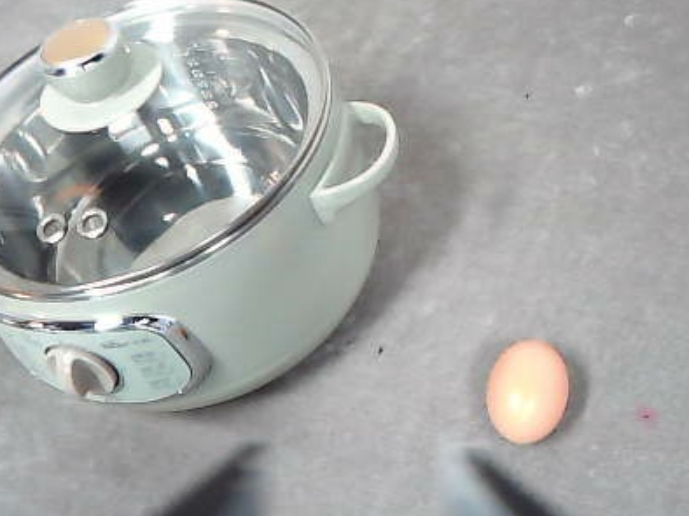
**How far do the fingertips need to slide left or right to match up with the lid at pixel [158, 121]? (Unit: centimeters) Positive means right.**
-13.6

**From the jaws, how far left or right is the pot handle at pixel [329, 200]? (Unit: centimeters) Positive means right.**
-2.0

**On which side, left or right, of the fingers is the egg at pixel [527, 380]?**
right

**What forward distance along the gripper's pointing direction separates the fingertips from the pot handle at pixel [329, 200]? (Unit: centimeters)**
28.6

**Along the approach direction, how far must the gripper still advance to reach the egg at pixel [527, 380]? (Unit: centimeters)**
25.6

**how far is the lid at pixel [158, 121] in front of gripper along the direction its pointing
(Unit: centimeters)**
40.9

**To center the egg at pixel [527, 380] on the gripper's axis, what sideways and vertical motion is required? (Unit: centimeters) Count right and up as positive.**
(8.4, -11.3)

